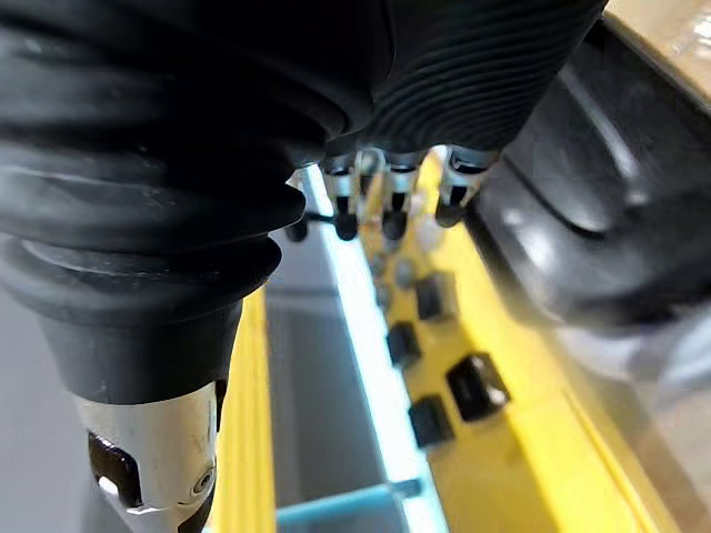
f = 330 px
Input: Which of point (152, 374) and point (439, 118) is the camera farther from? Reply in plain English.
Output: For point (152, 374) versus point (439, 118), the deeper object is point (439, 118).
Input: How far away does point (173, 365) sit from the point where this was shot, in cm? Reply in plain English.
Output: Relative to the camera, point (173, 365) sits at a depth of 7.3 cm.
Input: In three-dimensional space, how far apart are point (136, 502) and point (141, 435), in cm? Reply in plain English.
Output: The estimated distance from point (141, 435) to point (136, 502) is 2.4 cm.
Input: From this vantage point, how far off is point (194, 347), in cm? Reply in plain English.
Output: Point (194, 347) has a depth from the camera of 7.4 cm.
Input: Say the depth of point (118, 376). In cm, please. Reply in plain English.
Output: The distance between the lens and point (118, 376) is 6.8 cm.
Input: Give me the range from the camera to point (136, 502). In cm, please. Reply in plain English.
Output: The image puts point (136, 502) at a depth of 9.0 cm.
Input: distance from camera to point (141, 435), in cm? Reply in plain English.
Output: In this image, the depth of point (141, 435) is roughly 8.2 cm.
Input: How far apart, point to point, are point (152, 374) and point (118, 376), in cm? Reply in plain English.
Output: Point (118, 376) lies at a distance from point (152, 374) of about 0.6 cm.
